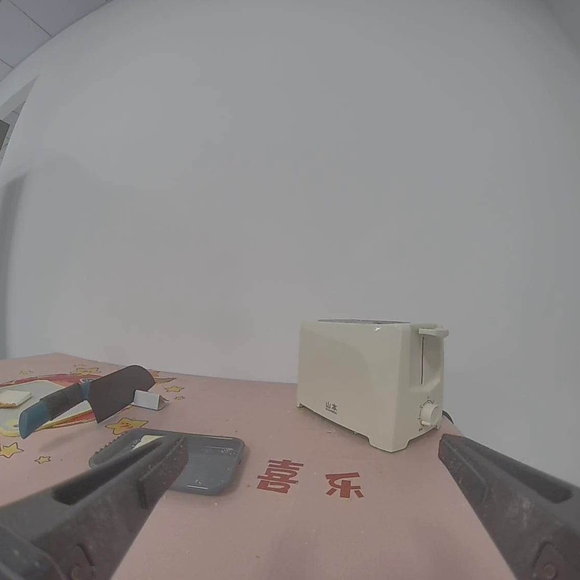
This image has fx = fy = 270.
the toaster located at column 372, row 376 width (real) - 157mm.
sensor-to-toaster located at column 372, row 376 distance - 339mm.
